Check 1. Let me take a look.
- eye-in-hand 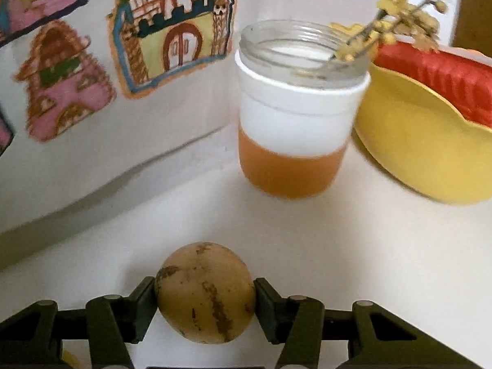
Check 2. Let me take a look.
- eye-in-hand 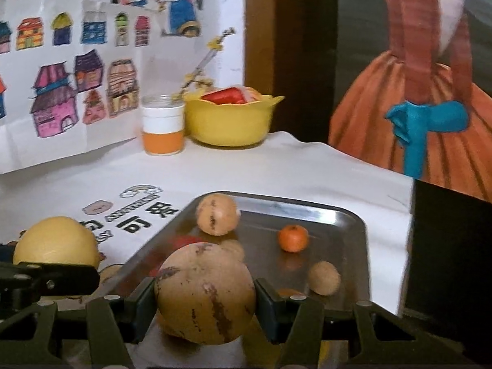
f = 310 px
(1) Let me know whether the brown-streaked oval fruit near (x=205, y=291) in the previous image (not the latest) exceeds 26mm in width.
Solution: Yes
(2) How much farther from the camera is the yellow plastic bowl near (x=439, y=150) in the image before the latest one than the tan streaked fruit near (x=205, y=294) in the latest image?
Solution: 36mm
